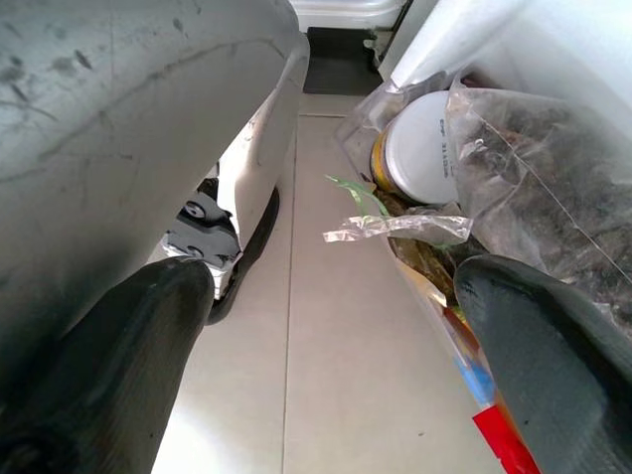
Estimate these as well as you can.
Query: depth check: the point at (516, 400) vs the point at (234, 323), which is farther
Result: The point at (234, 323).
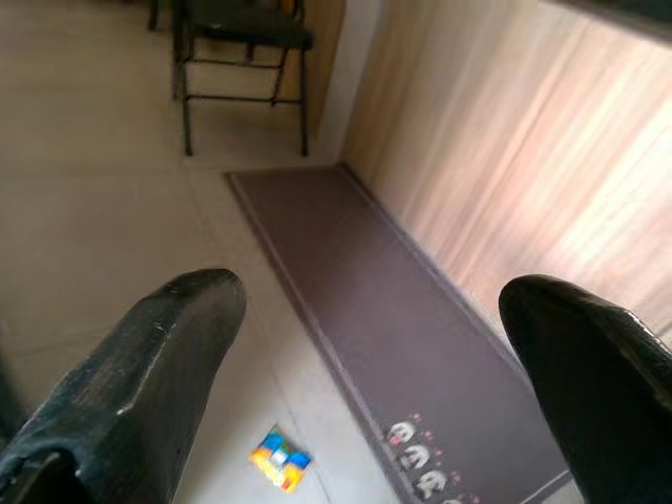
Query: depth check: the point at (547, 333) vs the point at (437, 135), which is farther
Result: The point at (437, 135).
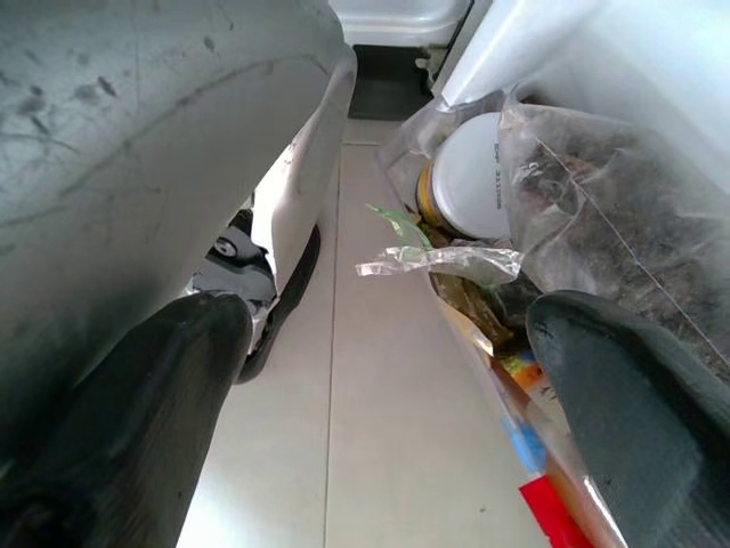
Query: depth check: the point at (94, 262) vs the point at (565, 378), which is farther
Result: The point at (565, 378).
